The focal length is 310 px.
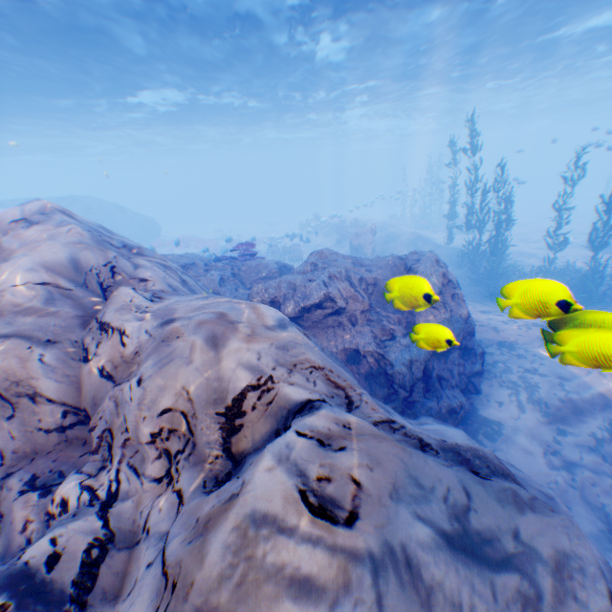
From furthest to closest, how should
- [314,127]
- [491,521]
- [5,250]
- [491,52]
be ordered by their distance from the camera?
[314,127] → [491,52] → [5,250] → [491,521]

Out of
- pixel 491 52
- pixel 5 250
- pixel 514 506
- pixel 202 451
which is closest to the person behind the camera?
pixel 514 506

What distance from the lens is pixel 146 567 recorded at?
6.23ft

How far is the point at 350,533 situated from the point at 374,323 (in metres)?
6.12

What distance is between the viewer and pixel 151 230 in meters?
35.7

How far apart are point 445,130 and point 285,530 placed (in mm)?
63185

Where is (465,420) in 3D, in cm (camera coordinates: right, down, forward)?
(354, 254, 680)

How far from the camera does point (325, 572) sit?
129cm

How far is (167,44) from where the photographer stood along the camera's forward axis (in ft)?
50.0

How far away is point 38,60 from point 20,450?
2174 centimetres

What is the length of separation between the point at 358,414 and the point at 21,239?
5.69 m

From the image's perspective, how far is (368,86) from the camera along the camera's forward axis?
24.5 metres

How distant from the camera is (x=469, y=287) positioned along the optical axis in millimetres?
15703

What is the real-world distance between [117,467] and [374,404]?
2330 millimetres

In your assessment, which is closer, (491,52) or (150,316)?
(150,316)

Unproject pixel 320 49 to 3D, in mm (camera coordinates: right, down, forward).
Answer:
(832, -14408, 17172)

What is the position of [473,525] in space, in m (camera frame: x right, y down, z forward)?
(0.84, 1.10, 1.53)

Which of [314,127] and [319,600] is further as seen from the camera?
[314,127]

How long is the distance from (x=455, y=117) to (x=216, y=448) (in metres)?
50.4

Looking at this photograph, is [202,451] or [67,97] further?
[67,97]

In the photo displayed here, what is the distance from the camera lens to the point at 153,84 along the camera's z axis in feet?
66.7

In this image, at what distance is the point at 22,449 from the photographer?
3.29m

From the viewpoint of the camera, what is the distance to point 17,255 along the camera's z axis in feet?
14.2
